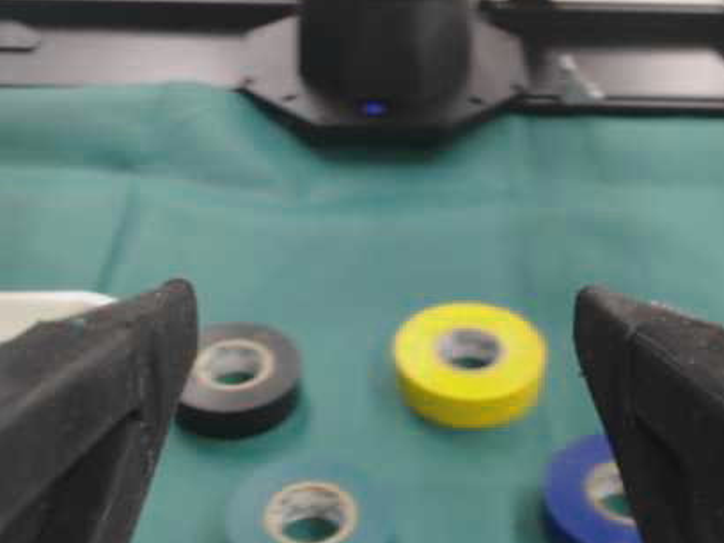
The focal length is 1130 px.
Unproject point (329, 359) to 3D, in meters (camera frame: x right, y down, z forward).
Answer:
(-0.017, 0.046, 0.595)

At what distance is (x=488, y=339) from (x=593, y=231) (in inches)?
5.66

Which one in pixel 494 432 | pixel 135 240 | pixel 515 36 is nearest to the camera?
pixel 494 432

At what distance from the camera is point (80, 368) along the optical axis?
12.3 centimetres

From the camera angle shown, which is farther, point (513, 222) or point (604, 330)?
point (513, 222)

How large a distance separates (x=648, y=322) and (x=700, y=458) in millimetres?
21

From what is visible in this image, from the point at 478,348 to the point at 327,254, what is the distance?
0.124m

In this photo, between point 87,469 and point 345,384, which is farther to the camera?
point 345,384

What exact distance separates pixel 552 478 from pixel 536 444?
0.040m

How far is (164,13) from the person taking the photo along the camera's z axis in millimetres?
936

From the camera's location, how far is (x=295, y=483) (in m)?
0.507

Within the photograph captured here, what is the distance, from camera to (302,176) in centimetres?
73.8

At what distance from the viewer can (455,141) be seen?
776 millimetres

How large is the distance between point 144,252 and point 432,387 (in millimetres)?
210

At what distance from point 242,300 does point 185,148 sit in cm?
16.4

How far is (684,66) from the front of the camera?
88.0 centimetres

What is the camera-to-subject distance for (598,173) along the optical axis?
2.455 feet

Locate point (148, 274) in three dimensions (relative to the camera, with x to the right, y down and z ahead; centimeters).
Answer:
(-12.2, 0.2, 65.0)

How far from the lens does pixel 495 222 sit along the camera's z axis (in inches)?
27.46

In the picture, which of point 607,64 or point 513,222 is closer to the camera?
point 513,222

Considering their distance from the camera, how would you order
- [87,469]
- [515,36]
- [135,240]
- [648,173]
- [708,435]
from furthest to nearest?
[515,36], [648,173], [135,240], [87,469], [708,435]

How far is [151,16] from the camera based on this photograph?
3.074 feet

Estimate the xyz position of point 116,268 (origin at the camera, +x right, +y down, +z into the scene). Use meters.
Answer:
(-0.141, -0.002, 0.653)
